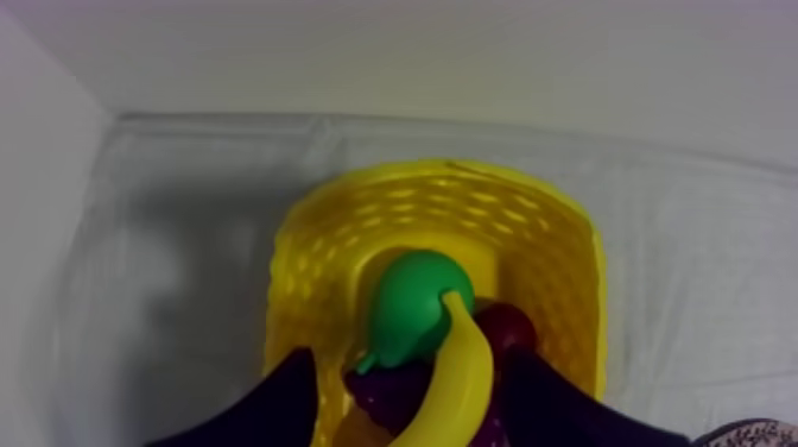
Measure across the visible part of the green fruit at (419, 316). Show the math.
True span ≈ 7.6 cm
Endpoints: (410, 359), (435, 252)
Apparent span = √((435 − 410)² + (359 − 252)²) = 110 px
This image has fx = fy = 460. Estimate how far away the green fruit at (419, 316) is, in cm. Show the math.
Distance from the camera = focal length × true span ÷ apparent span = 460 × 7.6 ÷ 110 = 31.8 cm
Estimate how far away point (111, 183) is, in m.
0.413
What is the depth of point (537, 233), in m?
0.312
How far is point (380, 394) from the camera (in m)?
0.313
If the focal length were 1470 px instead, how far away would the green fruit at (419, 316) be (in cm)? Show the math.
Distance from the camera = focal length × true span ÷ apparent span = 1470 × 7.6 ÷ 110 = 101.6 cm
